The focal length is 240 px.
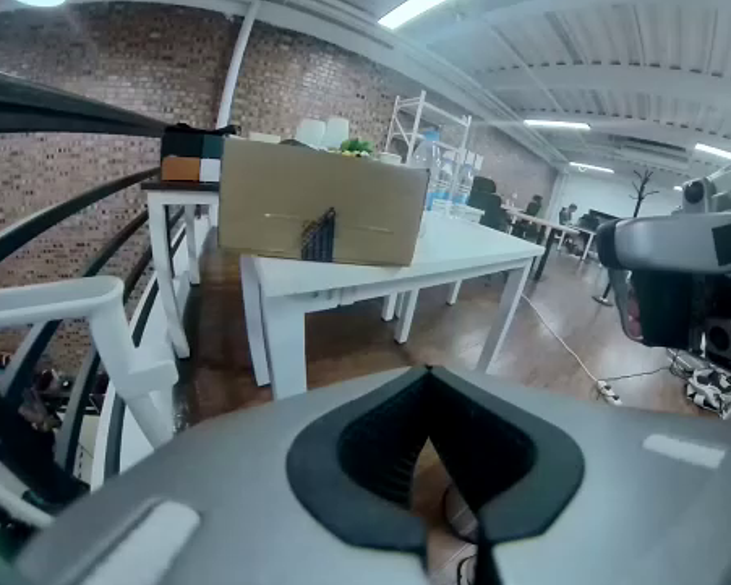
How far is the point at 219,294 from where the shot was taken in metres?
1.500

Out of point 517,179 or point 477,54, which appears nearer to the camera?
point 477,54

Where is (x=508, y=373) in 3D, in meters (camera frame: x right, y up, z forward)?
(0.762, -0.477, 1.192)

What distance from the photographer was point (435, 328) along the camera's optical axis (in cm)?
151.9

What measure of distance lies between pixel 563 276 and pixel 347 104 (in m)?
3.861

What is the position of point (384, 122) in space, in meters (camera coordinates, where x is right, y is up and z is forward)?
(0.168, 2.220, 2.750)

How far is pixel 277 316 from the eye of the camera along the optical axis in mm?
317

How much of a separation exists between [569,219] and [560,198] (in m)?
0.673

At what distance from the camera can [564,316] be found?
5.989 feet

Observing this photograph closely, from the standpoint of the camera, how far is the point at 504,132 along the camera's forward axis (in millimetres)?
3414

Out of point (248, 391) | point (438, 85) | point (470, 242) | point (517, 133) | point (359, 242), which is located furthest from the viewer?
point (517, 133)

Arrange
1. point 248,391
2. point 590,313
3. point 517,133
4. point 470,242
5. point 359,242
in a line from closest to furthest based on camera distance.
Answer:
point 359,242 < point 470,242 < point 248,391 < point 590,313 < point 517,133

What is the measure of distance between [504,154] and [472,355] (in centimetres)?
429.2

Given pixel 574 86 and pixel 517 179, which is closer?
pixel 574 86

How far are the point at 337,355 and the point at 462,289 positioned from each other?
1375 millimetres

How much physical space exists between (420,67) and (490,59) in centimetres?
98.6

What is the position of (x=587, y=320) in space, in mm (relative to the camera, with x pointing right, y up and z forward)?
(2128, -356, 1797)

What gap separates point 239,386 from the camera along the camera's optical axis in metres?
0.969

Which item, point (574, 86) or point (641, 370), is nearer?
point (641, 370)

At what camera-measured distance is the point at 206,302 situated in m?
1.407

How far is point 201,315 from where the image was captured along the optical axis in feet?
4.266

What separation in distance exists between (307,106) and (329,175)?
2.893 metres

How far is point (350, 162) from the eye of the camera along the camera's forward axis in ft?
0.812
